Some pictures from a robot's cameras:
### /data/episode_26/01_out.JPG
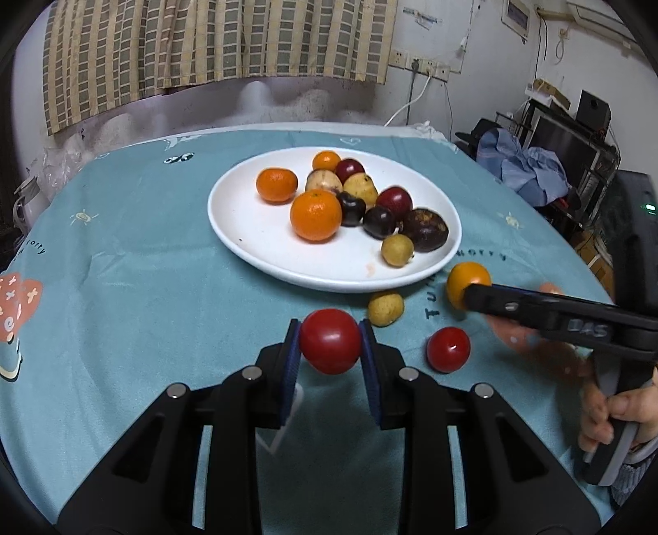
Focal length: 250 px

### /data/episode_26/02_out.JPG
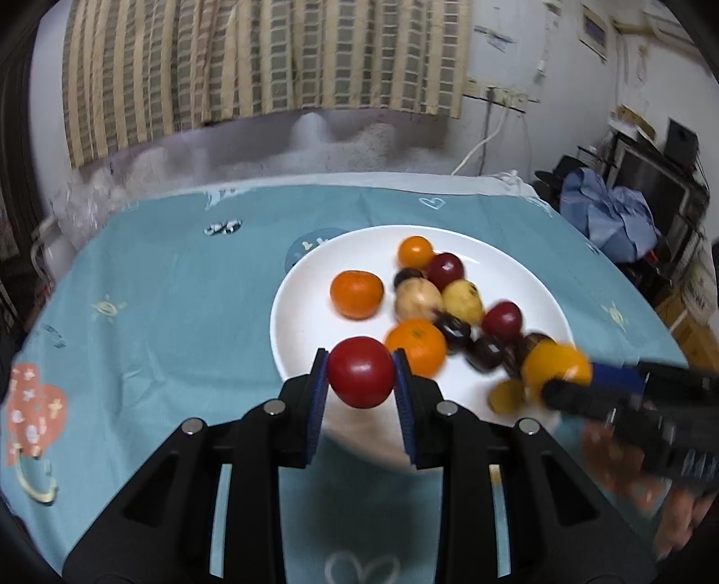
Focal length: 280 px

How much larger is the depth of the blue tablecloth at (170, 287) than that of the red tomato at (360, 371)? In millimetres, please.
144
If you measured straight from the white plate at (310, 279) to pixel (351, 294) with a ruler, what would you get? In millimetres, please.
48
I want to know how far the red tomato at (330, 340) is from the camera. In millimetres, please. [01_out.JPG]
101
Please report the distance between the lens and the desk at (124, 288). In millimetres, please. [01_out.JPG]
163
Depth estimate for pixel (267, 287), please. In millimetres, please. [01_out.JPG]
190
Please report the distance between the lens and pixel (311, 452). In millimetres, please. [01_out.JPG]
109
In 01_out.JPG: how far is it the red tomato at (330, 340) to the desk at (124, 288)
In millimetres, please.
187
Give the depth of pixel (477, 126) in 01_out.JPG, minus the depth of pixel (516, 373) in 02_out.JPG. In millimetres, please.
745
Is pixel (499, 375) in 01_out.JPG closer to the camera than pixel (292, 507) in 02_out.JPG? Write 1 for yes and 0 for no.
0
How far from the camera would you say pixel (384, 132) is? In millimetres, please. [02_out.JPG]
869
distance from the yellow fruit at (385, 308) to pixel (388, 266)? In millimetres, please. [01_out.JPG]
53
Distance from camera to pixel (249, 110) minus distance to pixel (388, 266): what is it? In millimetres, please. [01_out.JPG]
622
